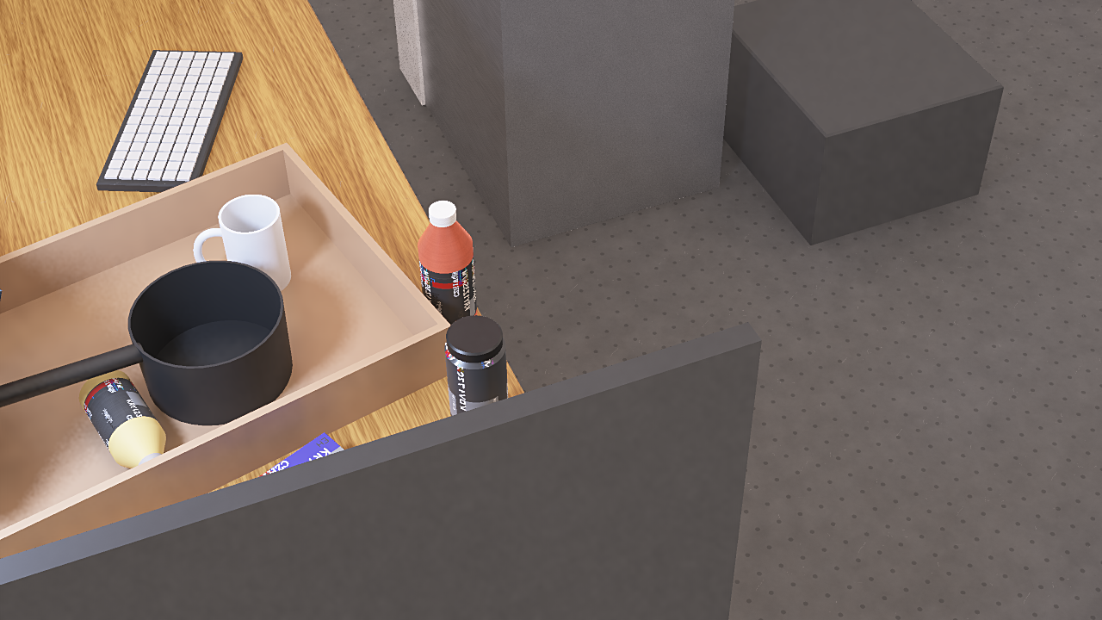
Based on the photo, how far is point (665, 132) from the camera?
2.937m

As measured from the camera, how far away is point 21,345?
1.777m

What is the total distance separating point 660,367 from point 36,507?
2.783 feet

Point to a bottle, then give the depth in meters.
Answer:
(448, 264), 1.704 meters

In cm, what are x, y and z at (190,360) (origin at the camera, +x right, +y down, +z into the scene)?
(-41.5, 5.8, 175.1)

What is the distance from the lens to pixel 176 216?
1.883 m

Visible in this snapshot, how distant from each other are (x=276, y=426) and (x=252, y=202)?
1.059ft

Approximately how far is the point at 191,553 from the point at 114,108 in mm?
1269

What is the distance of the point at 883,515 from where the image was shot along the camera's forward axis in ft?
8.203

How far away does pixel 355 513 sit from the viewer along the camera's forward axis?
1.016 m

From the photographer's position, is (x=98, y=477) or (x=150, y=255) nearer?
(x=98, y=477)

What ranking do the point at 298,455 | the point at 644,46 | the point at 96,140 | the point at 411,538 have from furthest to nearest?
the point at 644,46 > the point at 96,140 > the point at 298,455 > the point at 411,538

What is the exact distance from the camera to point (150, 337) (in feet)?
5.690

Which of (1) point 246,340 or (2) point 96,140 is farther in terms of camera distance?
(2) point 96,140

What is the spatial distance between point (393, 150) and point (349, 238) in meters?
1.396

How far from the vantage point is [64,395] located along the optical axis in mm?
1720

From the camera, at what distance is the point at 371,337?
70.02 inches

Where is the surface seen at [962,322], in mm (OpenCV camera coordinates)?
(761, 23, 2817)
